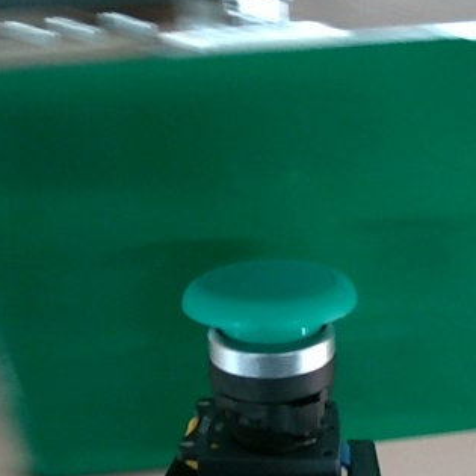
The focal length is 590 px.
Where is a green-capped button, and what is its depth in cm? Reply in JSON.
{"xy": [268, 299], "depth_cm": 13.7}
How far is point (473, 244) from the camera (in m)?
0.199
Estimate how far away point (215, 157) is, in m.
0.182
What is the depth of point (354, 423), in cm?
22.1
